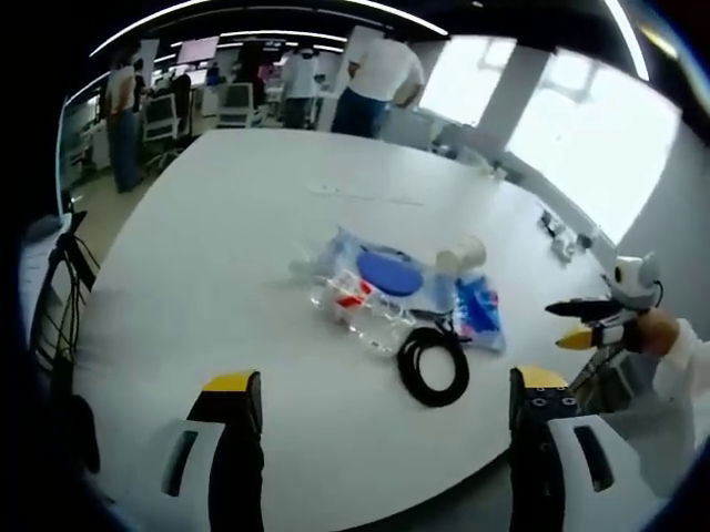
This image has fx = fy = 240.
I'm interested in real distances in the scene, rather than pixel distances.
Distance (the spot at (315, 92), the spot at (525, 246)) = 2620 mm
Distance (the spot at (366, 336), the spot at (406, 472)) = 174 mm
Distance (the spot at (501, 273), the spot at (287, 115)) = 2768 mm
foreground pick, the spot at (525, 246) vs the spot at (366, 336) = The spot at (366, 336)
depth of the spot at (406, 472) = 184 mm
the spot at (287, 115) depth estimate = 2113 mm
the spot at (315, 92) camera range = 1985 mm
camera proximity the spot at (296, 115) vs the spot at (501, 273) = The spot at (501, 273)
